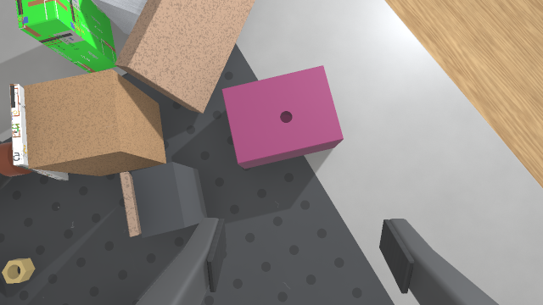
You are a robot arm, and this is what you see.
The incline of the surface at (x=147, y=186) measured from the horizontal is 0°.
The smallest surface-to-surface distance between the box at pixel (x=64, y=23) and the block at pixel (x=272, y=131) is 12.4 centimetres.
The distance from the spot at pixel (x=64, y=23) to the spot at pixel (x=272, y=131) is 18.1 centimetres.
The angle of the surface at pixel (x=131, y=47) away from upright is 61°.
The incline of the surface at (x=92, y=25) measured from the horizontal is 90°.
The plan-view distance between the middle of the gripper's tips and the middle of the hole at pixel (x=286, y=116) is 7.7 centimetres.
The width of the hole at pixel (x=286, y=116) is 1.0 centimetres.
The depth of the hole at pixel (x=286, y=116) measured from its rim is 1.1 centimetres.
